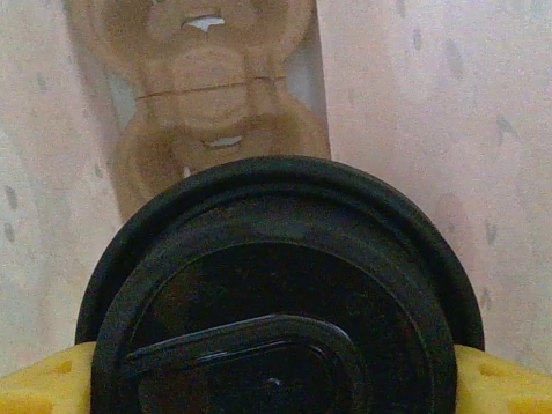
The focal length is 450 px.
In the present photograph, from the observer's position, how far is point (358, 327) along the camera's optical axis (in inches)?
3.05

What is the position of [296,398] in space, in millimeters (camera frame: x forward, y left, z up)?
(81, -4, -34)

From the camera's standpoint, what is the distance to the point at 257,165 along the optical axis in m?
0.088

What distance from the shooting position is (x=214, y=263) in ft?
0.251

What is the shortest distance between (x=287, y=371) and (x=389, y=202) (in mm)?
37

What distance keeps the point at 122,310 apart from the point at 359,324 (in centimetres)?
4.0

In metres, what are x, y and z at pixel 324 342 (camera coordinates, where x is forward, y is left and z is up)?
(0.076, -0.008, -0.023)

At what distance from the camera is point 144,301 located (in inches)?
3.02

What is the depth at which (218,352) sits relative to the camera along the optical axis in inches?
3.05

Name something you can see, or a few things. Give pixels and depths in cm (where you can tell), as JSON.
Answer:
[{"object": "takeout coffee", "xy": [274, 326], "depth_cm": 7.6}, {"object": "brown pulp carrier", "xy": [207, 95]}]

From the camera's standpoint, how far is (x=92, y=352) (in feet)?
0.282

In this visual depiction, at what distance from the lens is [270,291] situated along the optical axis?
7.7 cm

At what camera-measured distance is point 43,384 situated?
0.242ft

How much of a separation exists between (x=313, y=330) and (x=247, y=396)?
0.059ft
